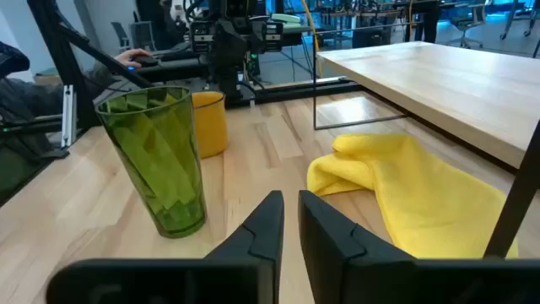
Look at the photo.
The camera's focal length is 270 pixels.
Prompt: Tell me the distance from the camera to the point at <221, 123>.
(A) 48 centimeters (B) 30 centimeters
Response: (A) 48 centimeters

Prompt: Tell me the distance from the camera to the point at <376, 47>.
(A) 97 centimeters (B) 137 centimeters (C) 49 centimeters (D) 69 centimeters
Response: (C) 49 centimeters

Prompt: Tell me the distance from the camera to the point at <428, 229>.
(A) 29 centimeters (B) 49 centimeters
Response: (A) 29 centimeters

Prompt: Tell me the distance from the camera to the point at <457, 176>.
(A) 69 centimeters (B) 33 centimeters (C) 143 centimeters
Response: (B) 33 centimeters

